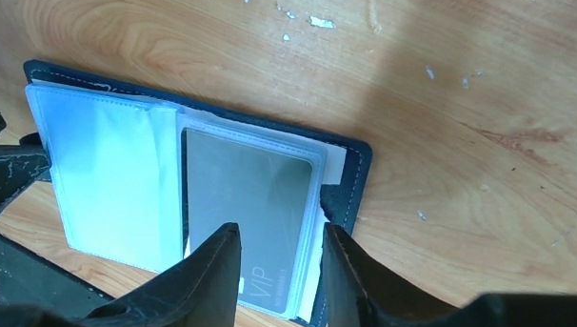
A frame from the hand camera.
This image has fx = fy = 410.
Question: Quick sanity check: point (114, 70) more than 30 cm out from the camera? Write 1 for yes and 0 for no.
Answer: 0

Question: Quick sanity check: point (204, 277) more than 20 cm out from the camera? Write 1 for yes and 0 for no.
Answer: 0

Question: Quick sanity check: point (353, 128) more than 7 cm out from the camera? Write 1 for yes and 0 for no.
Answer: 1

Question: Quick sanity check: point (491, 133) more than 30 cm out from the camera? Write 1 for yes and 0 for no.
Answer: 0

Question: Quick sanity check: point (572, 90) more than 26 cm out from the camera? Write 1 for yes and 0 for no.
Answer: 0

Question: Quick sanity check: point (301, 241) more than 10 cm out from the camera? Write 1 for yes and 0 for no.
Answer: 1

